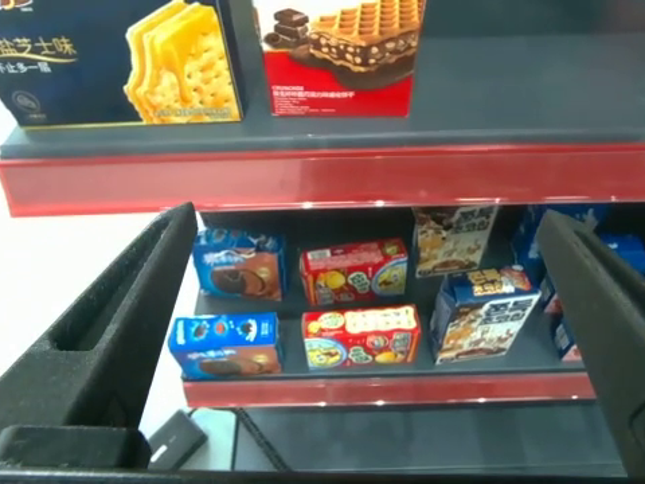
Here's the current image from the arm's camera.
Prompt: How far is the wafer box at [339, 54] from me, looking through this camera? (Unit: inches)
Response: I'd estimate 9.9 in.

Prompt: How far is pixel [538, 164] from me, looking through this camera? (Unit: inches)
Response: I'd estimate 10.5 in.

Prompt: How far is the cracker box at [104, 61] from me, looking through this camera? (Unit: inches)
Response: I'd estimate 10.1 in.

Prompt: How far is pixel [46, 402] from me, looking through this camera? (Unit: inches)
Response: I'd estimate 2.7 in.

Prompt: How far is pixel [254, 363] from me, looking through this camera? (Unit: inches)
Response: I'd estimate 20.7 in.

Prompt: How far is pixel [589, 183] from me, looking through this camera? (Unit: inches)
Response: I'd estimate 10.7 in.

